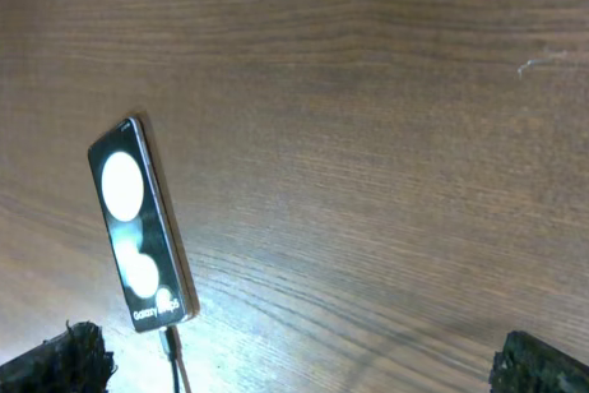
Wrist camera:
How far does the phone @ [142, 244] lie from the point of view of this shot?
About 32.5 cm.
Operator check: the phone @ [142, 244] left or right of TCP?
I'd say left.
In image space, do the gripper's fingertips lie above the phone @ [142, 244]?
No.
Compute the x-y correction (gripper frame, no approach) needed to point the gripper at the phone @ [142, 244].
Go 13.0 cm to the left and 9.8 cm down.
